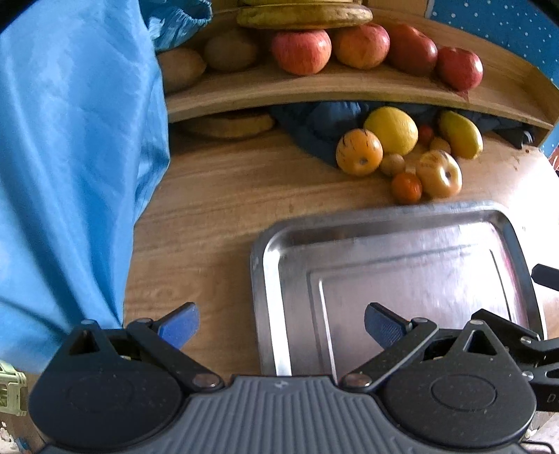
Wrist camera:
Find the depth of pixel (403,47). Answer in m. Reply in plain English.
Pixel (403,47) is at a depth of 0.208 metres.
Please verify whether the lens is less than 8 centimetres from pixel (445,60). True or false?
False
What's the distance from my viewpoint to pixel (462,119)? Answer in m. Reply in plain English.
From the viewpoint of this photo, pixel (462,119) is 0.234 metres away.
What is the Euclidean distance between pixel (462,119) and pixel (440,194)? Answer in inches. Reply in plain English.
The distance of pixel (462,119) from pixel (440,194) is about 4.9 inches.
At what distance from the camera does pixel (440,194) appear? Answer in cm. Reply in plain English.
Pixel (440,194) is at a depth of 21.7 centimetres.
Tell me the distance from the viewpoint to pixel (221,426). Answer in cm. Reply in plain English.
The estimated depth of pixel (221,426) from the camera is 4.3 centimetres.
